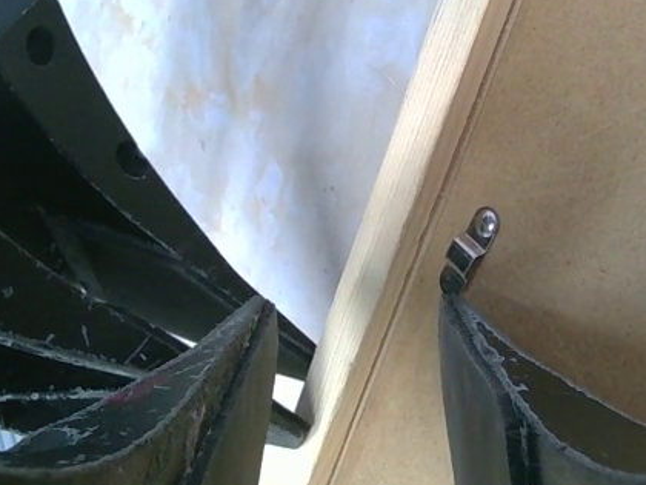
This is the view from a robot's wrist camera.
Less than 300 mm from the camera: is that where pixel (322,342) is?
yep

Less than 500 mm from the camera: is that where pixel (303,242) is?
yep

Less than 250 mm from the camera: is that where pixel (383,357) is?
yep

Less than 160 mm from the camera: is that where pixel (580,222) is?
yep

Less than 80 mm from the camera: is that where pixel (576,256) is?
nope

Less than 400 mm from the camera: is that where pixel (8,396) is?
yep

